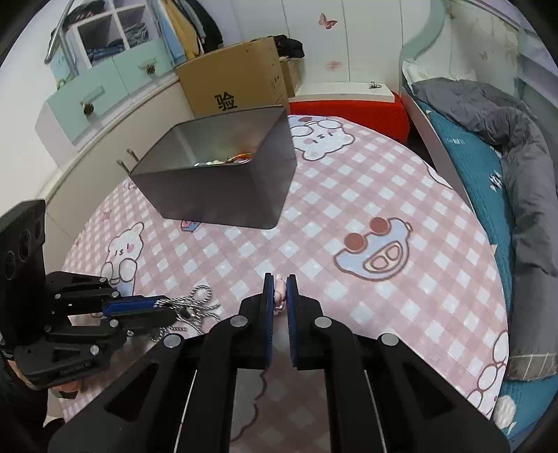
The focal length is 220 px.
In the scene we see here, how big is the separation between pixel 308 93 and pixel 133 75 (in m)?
1.042

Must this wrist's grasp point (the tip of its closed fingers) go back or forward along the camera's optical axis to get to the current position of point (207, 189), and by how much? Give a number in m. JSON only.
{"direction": "forward", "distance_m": 0.027}

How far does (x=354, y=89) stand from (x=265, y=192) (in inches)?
55.10

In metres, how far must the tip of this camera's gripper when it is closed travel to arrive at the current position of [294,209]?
0.078

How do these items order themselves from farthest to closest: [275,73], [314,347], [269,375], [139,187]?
[275,73], [139,187], [269,375], [314,347]

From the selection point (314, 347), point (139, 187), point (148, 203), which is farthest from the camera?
point (148, 203)

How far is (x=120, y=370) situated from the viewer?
0.119 m

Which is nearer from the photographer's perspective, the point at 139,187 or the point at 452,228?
the point at 452,228

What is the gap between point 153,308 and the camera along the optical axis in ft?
0.436

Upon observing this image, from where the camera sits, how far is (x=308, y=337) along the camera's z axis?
0.074 metres

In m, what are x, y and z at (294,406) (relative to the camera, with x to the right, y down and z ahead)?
(0.009, 0.107, 0.095)

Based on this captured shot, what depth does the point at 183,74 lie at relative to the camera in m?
0.795

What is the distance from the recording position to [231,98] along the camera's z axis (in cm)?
89.8

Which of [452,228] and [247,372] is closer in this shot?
[247,372]

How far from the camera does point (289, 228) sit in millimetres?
175

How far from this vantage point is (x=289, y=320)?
0.085 m

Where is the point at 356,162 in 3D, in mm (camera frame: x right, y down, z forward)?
(80, -66, 204)

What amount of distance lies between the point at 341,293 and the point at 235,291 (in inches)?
2.97

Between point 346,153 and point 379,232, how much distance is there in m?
0.103

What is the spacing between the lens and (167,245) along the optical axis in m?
0.195

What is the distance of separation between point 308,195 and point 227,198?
7.4 cm

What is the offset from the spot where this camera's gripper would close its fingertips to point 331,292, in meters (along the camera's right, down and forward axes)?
(0.034, 0.007, 0.007)

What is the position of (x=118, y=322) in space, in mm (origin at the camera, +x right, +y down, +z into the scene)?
(-108, 65, 105)

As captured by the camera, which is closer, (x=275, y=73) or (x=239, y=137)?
(x=239, y=137)

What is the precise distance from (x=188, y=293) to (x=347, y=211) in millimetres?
146

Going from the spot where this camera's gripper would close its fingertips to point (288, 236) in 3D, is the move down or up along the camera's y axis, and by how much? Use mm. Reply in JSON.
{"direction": "up", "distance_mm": 29}

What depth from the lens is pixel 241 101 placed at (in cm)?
90.7
